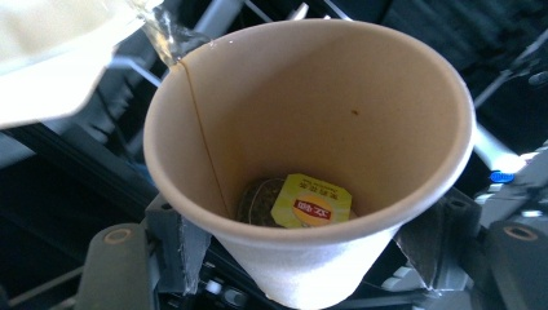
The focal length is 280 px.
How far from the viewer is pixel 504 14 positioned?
145.6 cm

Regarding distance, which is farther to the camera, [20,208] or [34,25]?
[20,208]

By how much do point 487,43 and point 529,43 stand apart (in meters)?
0.191

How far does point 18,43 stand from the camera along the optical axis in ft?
0.780

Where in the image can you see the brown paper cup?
(304,162)

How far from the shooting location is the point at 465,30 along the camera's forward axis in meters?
1.517

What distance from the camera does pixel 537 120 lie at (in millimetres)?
1598

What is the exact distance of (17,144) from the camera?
113.2 cm

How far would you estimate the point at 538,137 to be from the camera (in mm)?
1619

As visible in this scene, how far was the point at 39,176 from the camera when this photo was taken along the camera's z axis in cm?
112.2

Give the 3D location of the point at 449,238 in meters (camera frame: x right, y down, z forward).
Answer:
(0.044, 0.021, 0.069)

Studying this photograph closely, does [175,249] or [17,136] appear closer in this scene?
[175,249]

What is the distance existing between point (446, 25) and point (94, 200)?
77.15 inches

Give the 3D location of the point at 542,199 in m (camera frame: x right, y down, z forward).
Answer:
(1.450, 0.242, 1.507)

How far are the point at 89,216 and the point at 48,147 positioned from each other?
34.1cm

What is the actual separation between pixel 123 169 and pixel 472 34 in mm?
1955

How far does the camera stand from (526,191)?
1.506 meters

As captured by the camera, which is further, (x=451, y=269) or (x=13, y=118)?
(x=13, y=118)
